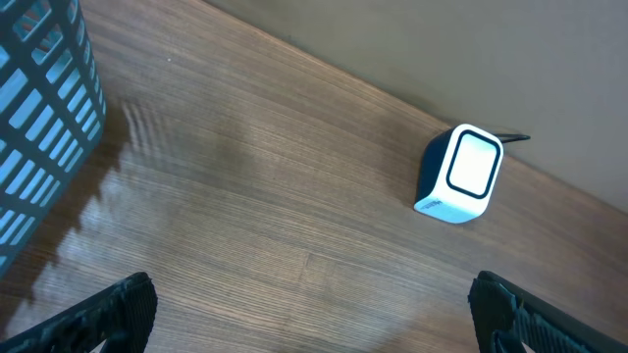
Operator: If an object at the centre and the white barcode scanner were listed from right to left, would the white barcode scanner be listed before or after the centre object?
Robot: before
Operator: If this photo were mirrored left to right, would the white barcode scanner end up on the right half?
Robot: no
